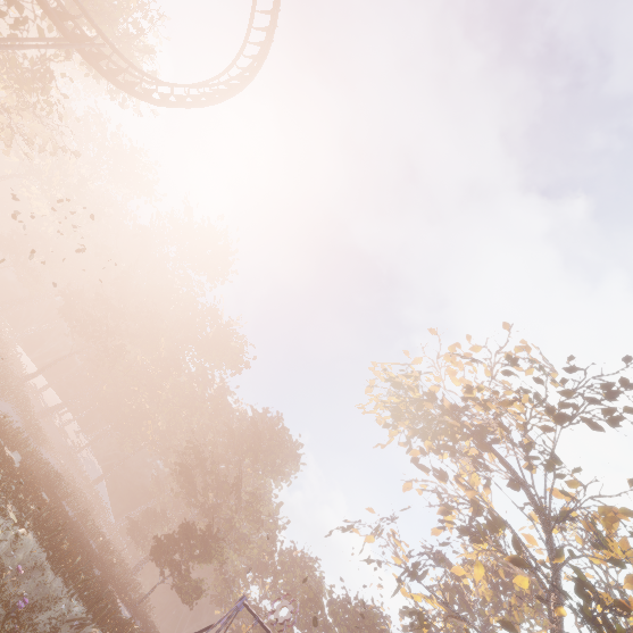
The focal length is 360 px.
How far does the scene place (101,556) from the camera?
3585 cm

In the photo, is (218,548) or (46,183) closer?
(218,548)

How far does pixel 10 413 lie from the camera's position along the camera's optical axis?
4007 centimetres

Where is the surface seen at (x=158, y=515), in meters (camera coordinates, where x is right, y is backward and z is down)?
(-23.50, -54.88, 29.27)

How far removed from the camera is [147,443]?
80.3 meters

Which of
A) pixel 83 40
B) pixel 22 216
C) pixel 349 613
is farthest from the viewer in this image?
pixel 22 216

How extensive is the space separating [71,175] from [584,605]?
2349 inches

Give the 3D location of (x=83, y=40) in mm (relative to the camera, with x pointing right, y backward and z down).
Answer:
(-9867, -14636, -11695)

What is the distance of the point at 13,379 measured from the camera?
1879 inches

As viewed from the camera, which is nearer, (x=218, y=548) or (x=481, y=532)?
(x=481, y=532)

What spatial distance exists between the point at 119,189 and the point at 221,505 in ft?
165

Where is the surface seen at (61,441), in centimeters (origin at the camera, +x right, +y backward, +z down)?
(-4852, -6942, 2356)

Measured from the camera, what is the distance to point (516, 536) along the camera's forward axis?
20.1m

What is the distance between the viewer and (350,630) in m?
43.5

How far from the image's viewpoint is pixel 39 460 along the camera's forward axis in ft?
108

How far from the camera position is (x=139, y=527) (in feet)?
173

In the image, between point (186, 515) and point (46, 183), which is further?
point (186, 515)

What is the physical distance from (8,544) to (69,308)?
1697 inches

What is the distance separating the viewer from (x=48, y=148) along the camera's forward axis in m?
45.7

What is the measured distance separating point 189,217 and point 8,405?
39.1 metres

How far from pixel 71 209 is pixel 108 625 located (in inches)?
1926

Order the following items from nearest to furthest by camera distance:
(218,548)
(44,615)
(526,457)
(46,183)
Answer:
(44,615)
(526,457)
(218,548)
(46,183)

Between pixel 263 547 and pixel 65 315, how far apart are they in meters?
44.8
